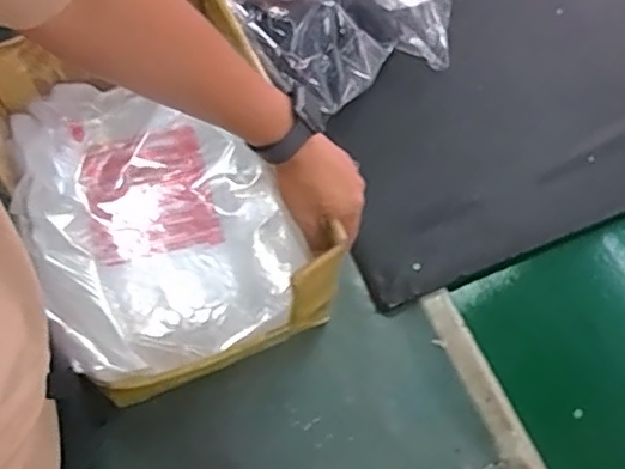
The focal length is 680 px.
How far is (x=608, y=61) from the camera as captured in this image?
103.6 cm

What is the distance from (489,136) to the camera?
3.246ft

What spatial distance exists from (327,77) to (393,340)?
14.25 inches

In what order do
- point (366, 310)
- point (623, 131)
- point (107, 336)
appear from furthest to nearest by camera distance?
1. point (623, 131)
2. point (366, 310)
3. point (107, 336)

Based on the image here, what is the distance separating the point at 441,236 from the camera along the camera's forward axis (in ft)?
2.967

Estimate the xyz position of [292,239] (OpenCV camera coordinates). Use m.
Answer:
(-0.025, 0.007, 0.858)

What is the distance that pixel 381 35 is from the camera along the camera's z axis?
97.9 cm

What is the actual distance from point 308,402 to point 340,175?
0.311m

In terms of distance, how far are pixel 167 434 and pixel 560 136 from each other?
0.675 meters

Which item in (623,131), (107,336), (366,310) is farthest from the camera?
(623,131)

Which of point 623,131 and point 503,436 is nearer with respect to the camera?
point 503,436

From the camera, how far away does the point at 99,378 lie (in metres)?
0.745

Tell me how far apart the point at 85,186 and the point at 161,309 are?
0.201 metres

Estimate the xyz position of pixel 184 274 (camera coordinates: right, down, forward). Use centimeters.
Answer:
(-16.2, 5.1, 86.0)

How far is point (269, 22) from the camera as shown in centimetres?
90.9

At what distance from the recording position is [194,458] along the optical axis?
0.811 meters

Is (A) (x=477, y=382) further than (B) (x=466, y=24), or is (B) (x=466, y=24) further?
(B) (x=466, y=24)

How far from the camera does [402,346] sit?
0.865 meters

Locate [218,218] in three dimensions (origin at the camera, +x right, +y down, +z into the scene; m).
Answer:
(-0.122, -0.021, 0.885)

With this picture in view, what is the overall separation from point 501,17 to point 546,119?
0.613 ft

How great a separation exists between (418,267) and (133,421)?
40.8 centimetres

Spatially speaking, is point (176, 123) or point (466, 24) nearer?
point (176, 123)

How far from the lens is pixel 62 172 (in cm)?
88.8
